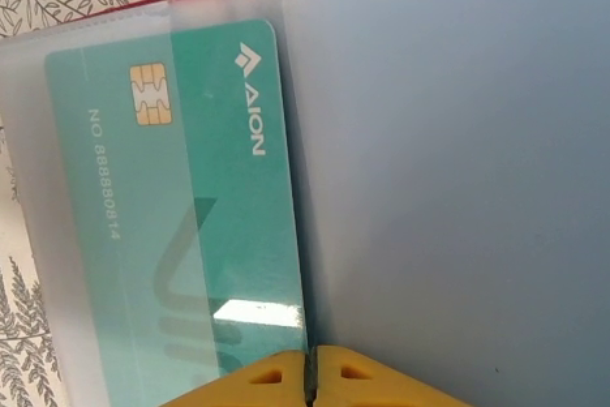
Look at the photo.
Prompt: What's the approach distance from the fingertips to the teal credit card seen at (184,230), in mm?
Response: 18 mm.

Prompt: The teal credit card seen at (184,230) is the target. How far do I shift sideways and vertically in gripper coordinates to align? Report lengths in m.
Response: Left: 0.025 m, up: 0.020 m.

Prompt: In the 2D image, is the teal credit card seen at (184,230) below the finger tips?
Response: No.

